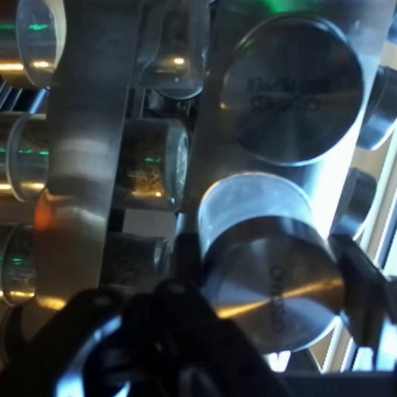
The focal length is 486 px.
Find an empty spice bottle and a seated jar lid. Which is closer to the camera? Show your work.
Empty spice bottle: pixel (274, 287), depth ~ 14.2 cm
Seated jar lid: pixel (293, 89), depth ~ 16.5 cm
Compare the depths: 14.2 < 16.5
Closer: empty spice bottle
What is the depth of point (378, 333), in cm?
12.9
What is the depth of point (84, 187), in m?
0.194
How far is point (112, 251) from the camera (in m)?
0.202
